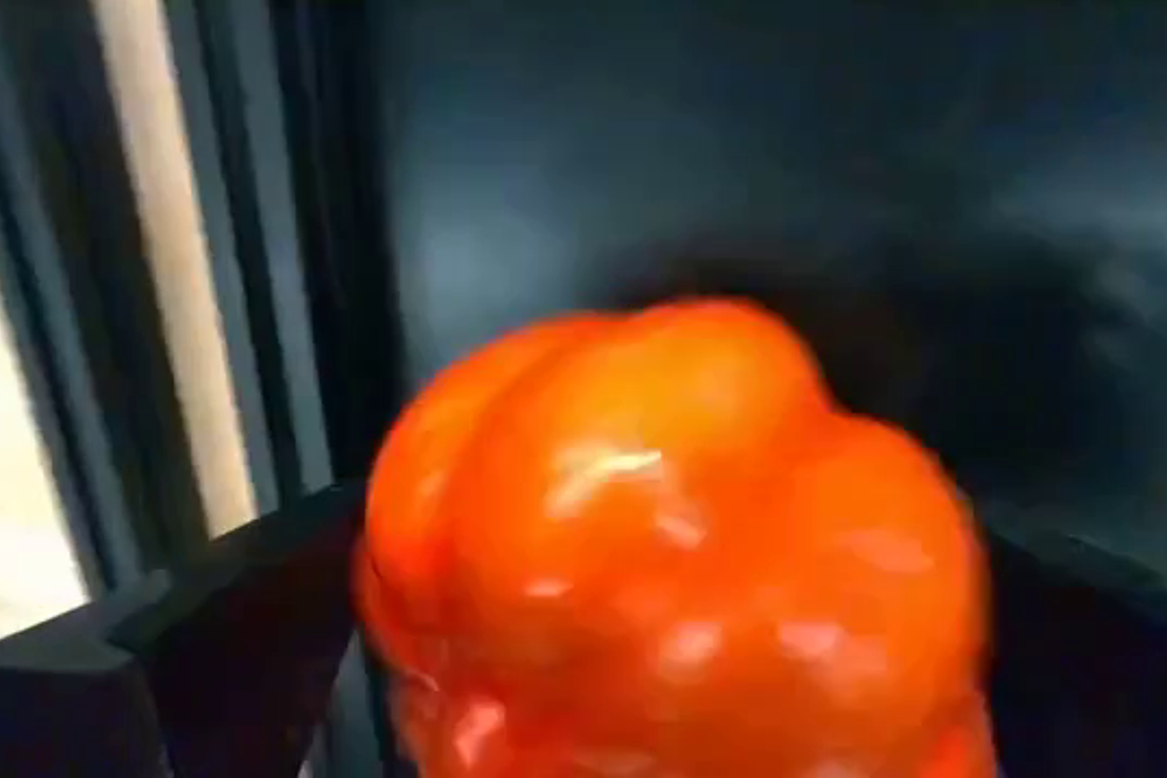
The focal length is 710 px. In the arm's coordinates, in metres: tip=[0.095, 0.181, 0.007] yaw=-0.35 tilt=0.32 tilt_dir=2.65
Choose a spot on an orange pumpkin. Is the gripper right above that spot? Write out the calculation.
Orange pumpkin: pixel (672, 561)
Going straight down, the gripper lands at: (644, 515)
Error right in the image ≈ 0.012 m
Error up in the image ≈ 0.016 m (measured parallel to the ground, though from here the point appears below the landing spot)
Image right, in the arm's axes = (cos(yaw), sin(yaw)) = (cos(-0.35), sin(-0.35)) = (0.939, -0.343)
Image up, in the arm's axes = (-sin(yaw), cos(yaw)) = (0.343, 0.939)
Move = error right × image right + error up × image up = 0.012 × (0.939, -0.343) + 0.016 × (0.343, 0.939) = (0.017, 0.011) m
Goal = tip + move = (0.095, 0.181) + (0.017, 0.011) = (0.112, 0.192) m
Length of the move = √(0.017² + 0.011²) = 0.02025 m
Lined up (within 0.02 m)? 0.02025 ≥ 0.02, so no
